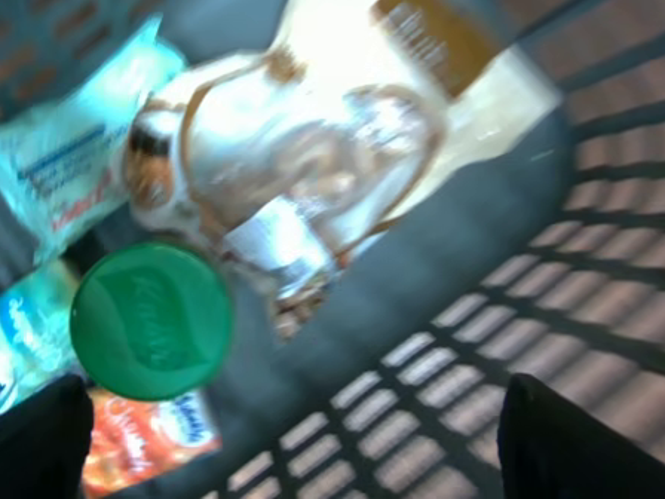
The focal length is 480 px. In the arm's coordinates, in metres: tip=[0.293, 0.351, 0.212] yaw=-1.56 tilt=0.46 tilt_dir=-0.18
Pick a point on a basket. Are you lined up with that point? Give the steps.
Basket: at (569, 254)
Where the gripper would land: (239, 287)
Gap right in the image ≈ 0.167 m
Gap up in the image ≈ 0.023 m
Image right, in the arm's axes = (cos(yaw), sin(yaw)) = (cos(-1.56), sin(-1.56)) = (0.011, -1.000)
Image up, in the arm's axes = (-sin(yaw), cos(yaw)) = (1.000, 0.011)
Move = gap right × image right + gap up × image up = 0.167 × (0.011, -1.000) + 0.023 × (1.000, 0.011) = (0.025, -0.167) m
New position = tip + move = (0.293, 0.351) + (0.025, -0.167) = (0.318, 0.184) m
Length of the move = √(0.025² + (-0.167)²) = 0.169 m
Lined up (within 0.02 m)? 0.169 ≥ 0.02, so no
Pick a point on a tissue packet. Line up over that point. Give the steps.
Tissue packet: at (48, 155)
Where the gripper would land: (239, 287)
Gap right in the image ≈ -0.098 m
Gap up in the image ≈ 0.070 m
Image right, in the arm's axes = (cos(yaw), sin(yaw)) = (cos(-1.56), sin(-1.56)) = (0.011, -1.000)
Image up, in the arm's axes = (-sin(yaw), cos(yaw)) = (1.000, 0.011)
Move = gap right × image right + gap up × image up = -0.098 × (0.011, -1.000) + 0.070 × (1.000, 0.011) = (0.069, 0.099) m
New position = tip + move = (0.293, 0.351) + (0.069, 0.099) = (0.362, 0.450) m
Length of the move = √(0.069² + 0.099²) = 0.121 m
Already lined up (within 0.02 m)? 0.121 ≥ 0.02, so no
